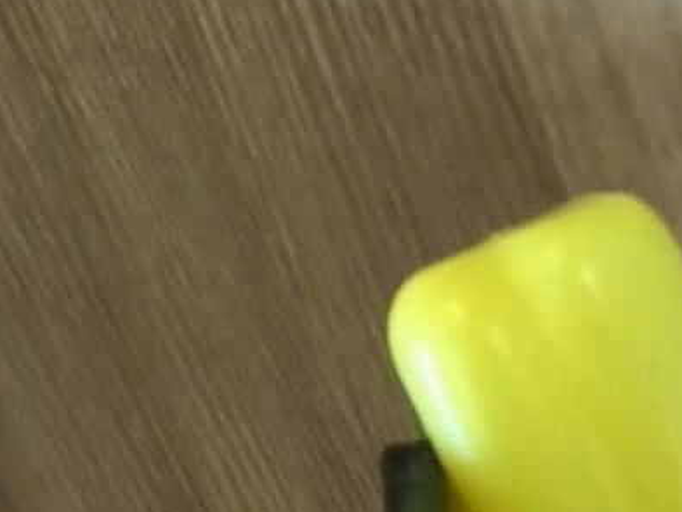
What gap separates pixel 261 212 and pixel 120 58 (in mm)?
55

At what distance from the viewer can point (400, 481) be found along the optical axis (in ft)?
0.50

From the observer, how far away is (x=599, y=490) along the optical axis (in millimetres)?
157

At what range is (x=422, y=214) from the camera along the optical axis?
34.8 centimetres

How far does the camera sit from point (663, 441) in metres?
0.16

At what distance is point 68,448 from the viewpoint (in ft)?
1.22

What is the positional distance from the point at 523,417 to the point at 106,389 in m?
0.23

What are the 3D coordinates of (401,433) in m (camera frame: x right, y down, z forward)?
(0.017, 0.050, 0.356)

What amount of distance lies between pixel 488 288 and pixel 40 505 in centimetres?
24.4

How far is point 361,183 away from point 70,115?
0.08 meters

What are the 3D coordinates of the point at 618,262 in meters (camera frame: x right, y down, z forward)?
(0.037, 0.001, 0.166)

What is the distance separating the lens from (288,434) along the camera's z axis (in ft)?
1.18

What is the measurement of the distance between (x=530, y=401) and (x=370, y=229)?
0.19m

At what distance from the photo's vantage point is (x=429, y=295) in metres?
0.17

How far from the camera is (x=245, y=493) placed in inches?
14.38

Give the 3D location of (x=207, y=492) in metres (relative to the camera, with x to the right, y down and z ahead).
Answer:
(-0.038, 0.069, 0.367)

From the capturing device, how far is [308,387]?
1.177ft

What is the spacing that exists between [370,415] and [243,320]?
44 millimetres
